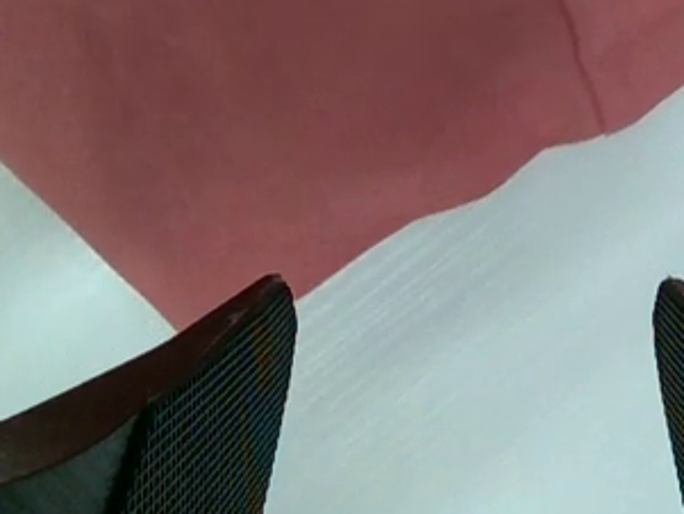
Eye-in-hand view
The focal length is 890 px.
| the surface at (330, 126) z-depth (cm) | 19.8 |
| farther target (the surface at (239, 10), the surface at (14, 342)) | surface at (14, 342) |
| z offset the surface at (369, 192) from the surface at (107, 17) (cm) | 3.0 |
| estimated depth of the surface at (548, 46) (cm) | 19.8 |
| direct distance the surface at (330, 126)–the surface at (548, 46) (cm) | 5.3 |
